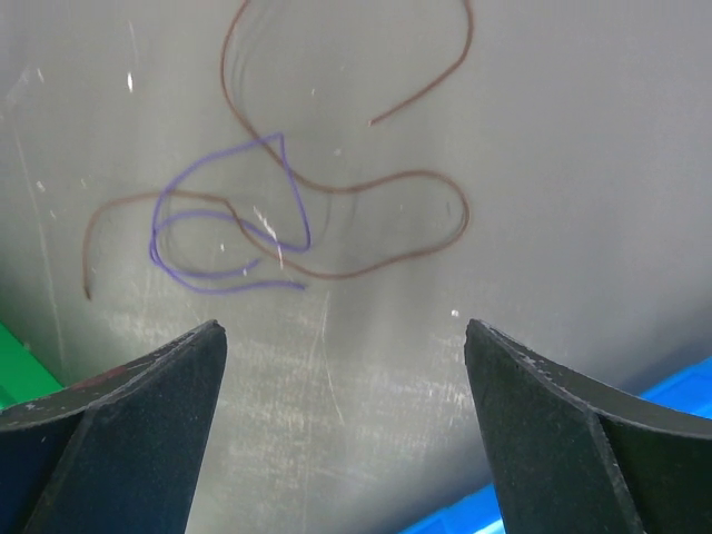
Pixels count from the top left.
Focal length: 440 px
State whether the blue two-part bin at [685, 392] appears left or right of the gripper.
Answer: right
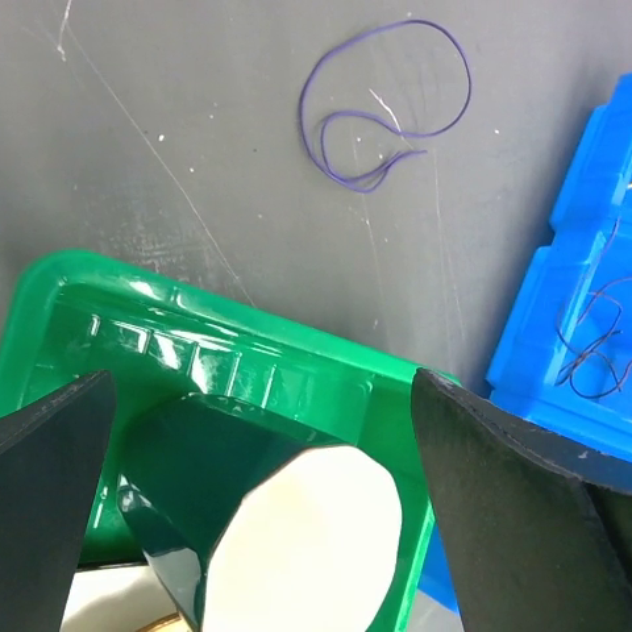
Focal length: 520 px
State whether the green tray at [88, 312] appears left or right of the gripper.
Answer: left
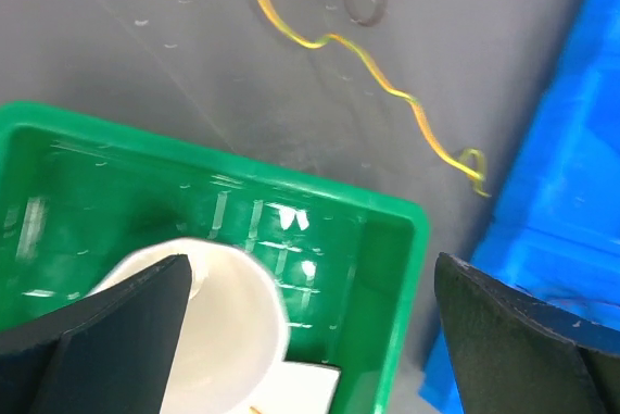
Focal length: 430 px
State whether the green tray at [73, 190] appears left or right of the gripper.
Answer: left
